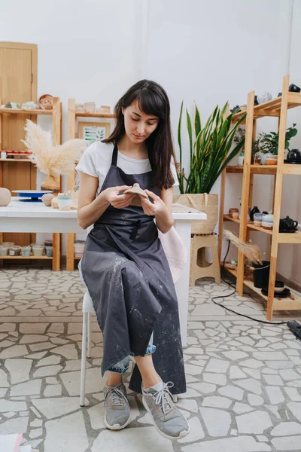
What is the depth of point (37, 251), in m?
4.230
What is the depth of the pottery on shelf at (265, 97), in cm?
327.5
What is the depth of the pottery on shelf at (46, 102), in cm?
410.5
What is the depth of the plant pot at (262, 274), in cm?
322.7
